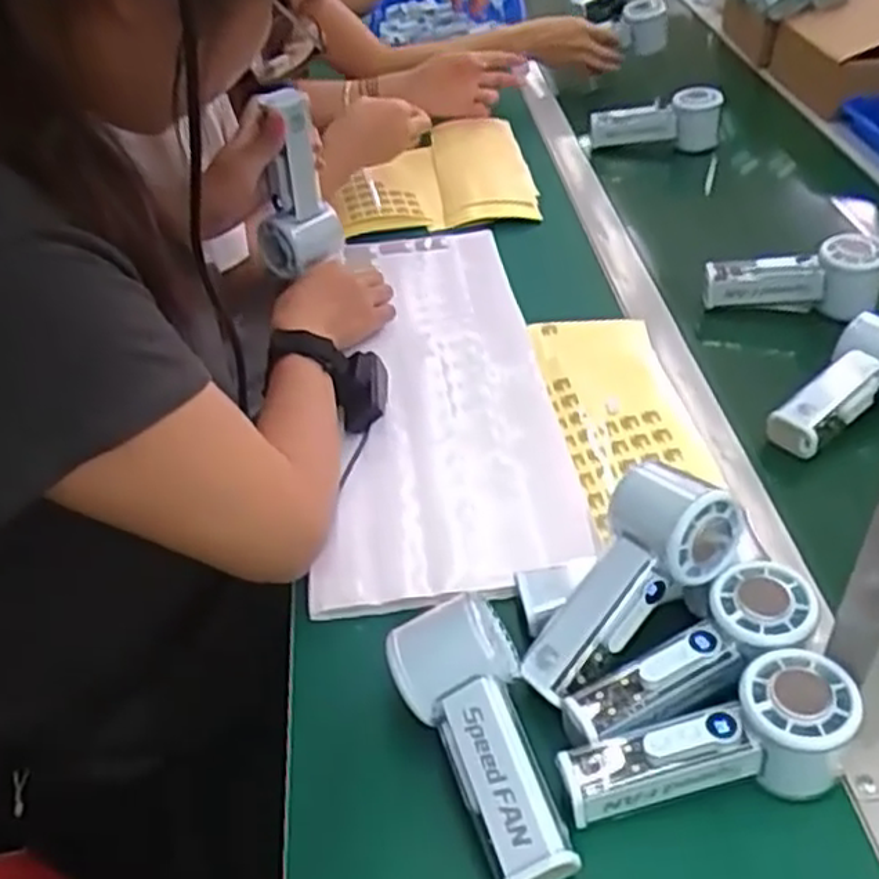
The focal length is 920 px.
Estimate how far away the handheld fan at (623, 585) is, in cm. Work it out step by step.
Opposite edges: (683, 472), (555, 707)
Real size ≈ 15.5 cm
Size in the image = √((683 − 555)² + (707 − 472)²) = 268 px
Depth = focal length × real size / size in the image = 920 × 15.5 / 268 = 53.2 cm
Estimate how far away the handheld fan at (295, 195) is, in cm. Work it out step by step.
Opposite edges: (260, 94), (307, 270)
Real size ≈ 15.5 cm
Size in the image = √((307 − 260)² + (270 − 94)²) = 182 px
Depth = focal length × real size / size in the image = 920 × 15.5 / 182 = 78.4 cm
